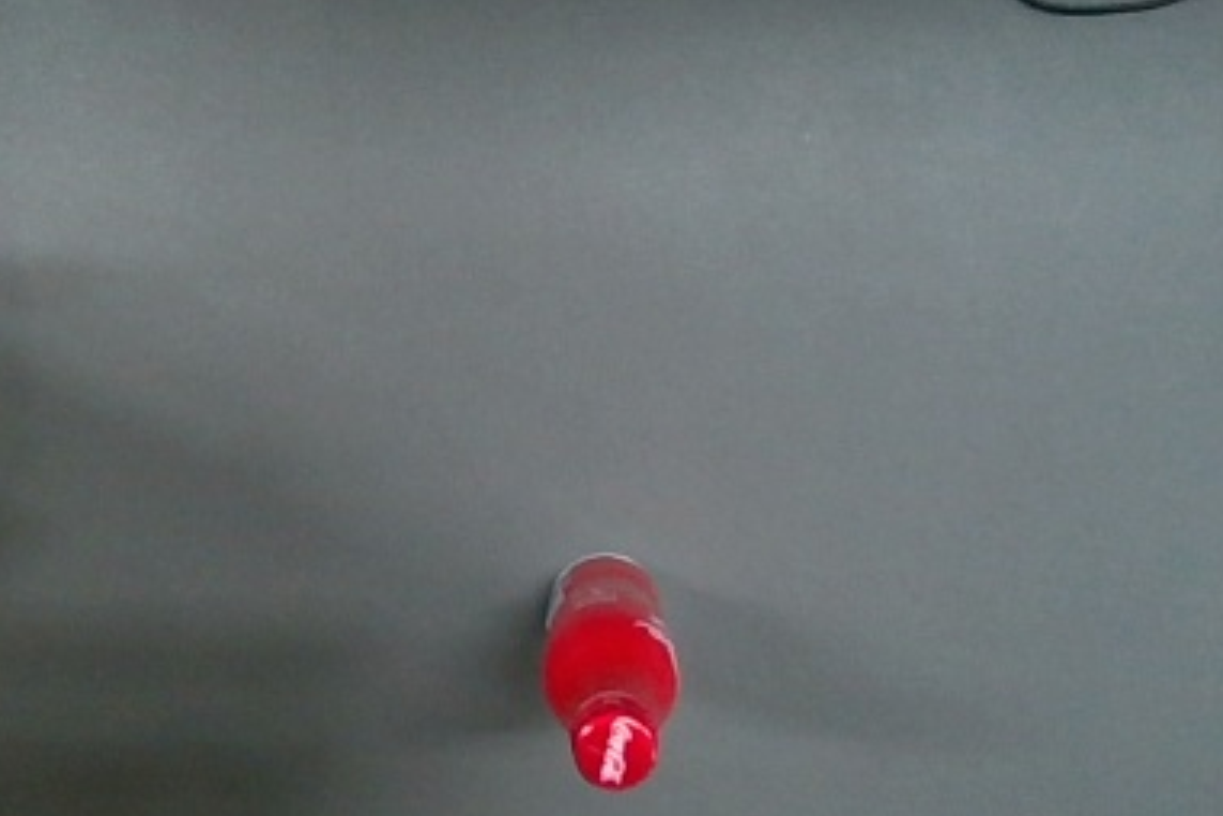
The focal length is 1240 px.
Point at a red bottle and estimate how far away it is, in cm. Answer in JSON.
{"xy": [614, 676], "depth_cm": 44.1}
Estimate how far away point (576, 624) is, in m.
0.486
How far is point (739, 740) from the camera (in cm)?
59.1
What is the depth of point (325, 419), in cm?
58.3
